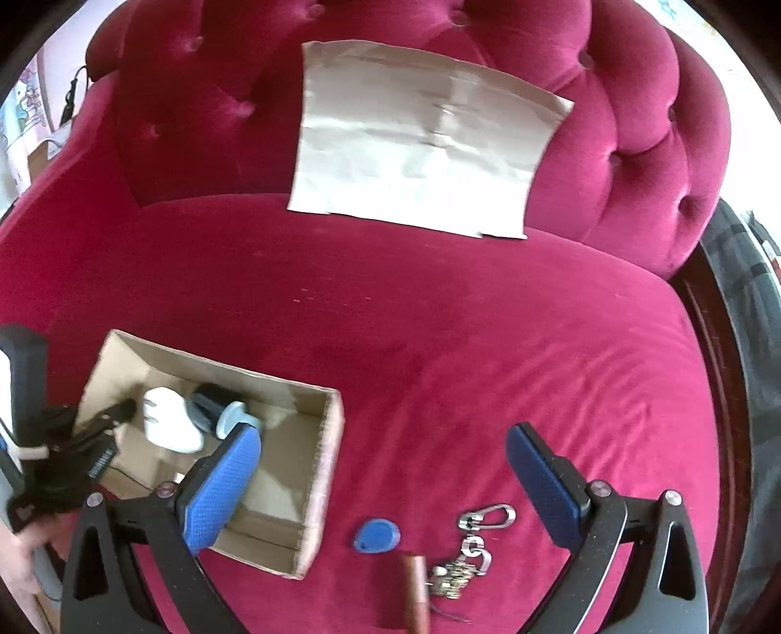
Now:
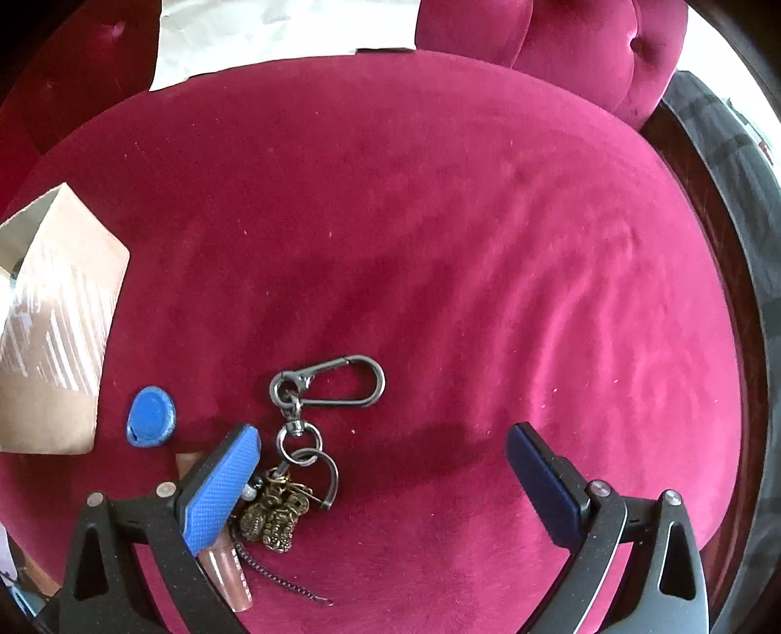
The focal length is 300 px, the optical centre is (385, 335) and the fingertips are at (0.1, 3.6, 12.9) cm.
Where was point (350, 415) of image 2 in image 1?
[497, 532]
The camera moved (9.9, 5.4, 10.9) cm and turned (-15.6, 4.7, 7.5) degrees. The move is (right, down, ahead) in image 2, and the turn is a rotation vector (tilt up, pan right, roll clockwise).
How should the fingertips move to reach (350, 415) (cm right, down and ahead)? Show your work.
In image 1: (497, 532)
Lens distortion: too large to triangulate
Estimated depth ≈ 11.4 cm
Right of the camera = (x - centre x) * depth / focal length = (350 - 385) * 11.4 / 300 = -1.3 cm
Down from the camera = (y - centre y) * depth / focal length = (415 - 335) * 11.4 / 300 = 3.0 cm
Offset = (right, down, depth) - fingertips = (-1.3, 3.0, 11.4) - (0.1, 3.6, 12.9) = (-1.4, -0.6, -1.5) cm
Between the fingers? yes
